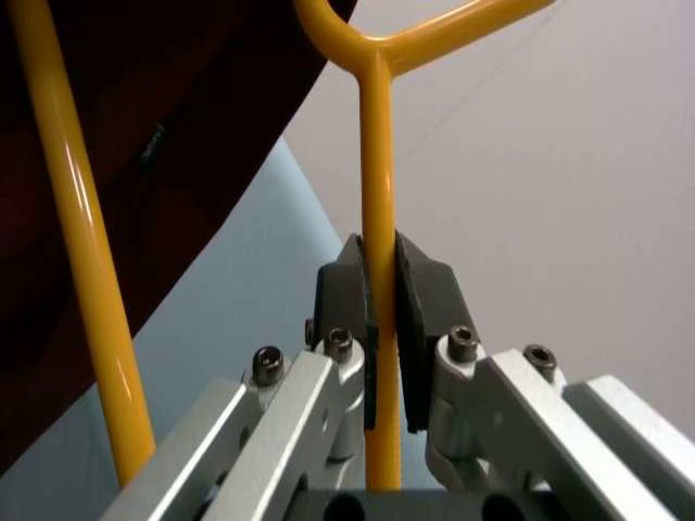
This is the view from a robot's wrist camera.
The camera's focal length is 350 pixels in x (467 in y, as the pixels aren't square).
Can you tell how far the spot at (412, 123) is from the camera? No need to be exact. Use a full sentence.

Looking through the camera, the spot at (412, 123) is about 65 centimetres away.

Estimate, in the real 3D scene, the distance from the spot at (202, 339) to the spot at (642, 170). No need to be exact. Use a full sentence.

The real-world distance between the spot at (202, 339) and the spot at (642, 170) is approximately 72 centimetres.

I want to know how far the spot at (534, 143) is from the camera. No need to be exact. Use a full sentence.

The spot at (534, 143) appears at a camera distance of 61 centimetres.

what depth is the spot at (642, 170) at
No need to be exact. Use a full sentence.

The spot at (642, 170) has a depth from the camera of 57 centimetres.

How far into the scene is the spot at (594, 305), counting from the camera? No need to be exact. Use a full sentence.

By my estimate, the spot at (594, 305) is 57 centimetres from the camera.

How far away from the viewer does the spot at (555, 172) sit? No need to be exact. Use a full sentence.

The camera is separated from the spot at (555, 172) by 60 centimetres.

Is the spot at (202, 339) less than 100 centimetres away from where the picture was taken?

yes

